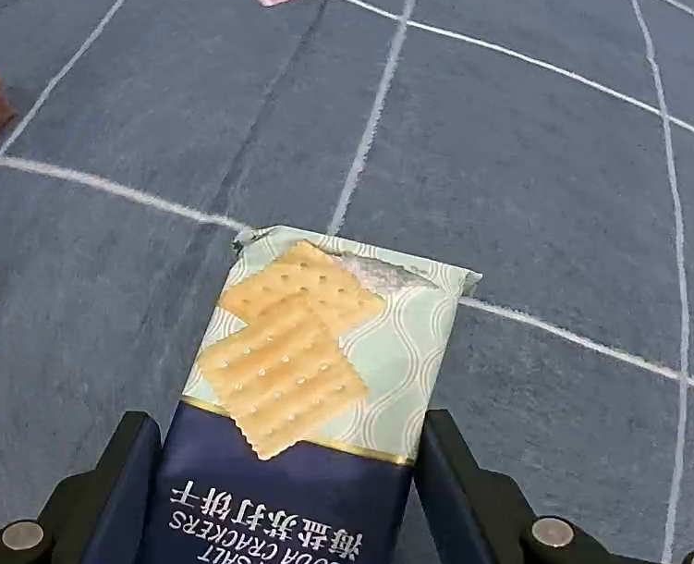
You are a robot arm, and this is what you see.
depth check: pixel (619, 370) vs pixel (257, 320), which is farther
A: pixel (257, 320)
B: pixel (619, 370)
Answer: B
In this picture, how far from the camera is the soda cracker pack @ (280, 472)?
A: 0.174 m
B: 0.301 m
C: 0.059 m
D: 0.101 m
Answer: D
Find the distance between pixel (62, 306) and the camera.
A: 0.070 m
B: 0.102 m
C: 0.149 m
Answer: C
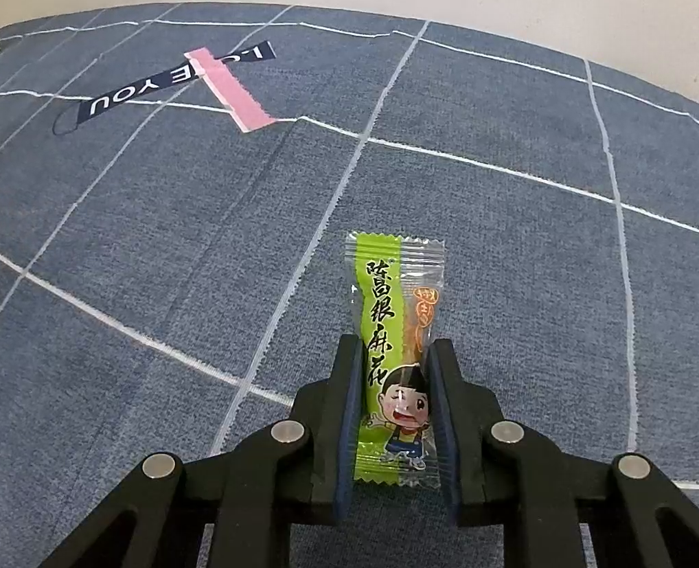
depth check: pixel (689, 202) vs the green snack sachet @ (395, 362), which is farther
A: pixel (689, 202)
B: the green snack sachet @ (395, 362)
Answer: A
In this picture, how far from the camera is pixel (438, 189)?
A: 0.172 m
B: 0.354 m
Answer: A
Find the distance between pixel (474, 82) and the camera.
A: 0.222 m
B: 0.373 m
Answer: A
